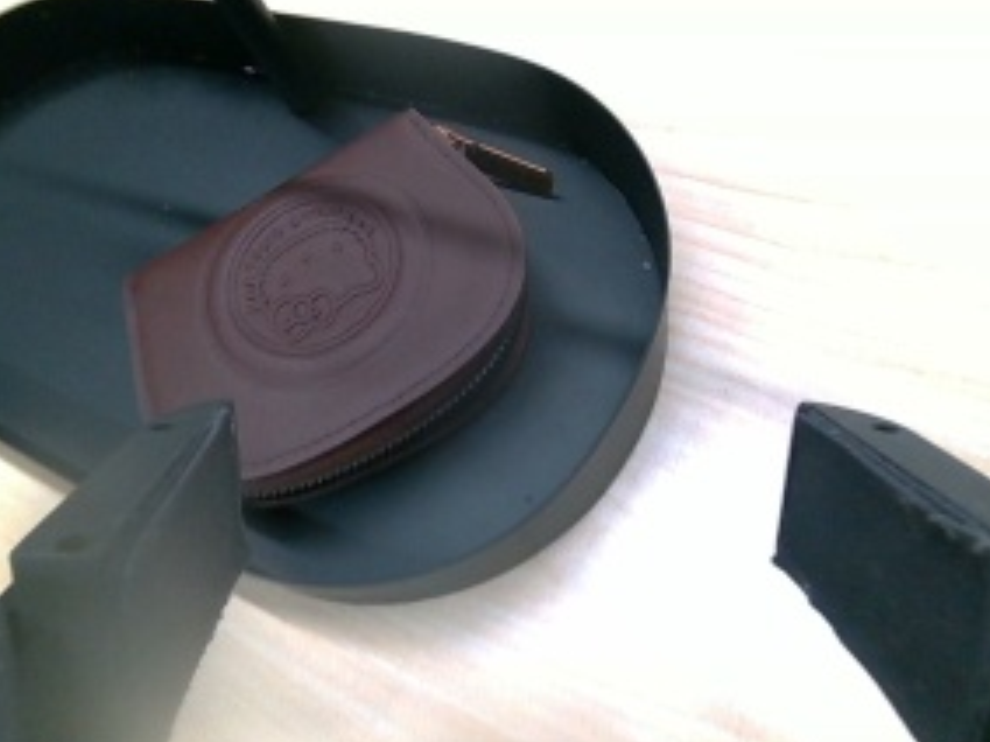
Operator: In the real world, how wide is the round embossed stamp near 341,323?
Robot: It measures about 4.6cm.
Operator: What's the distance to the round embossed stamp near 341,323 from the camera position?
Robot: 18.9cm or so.
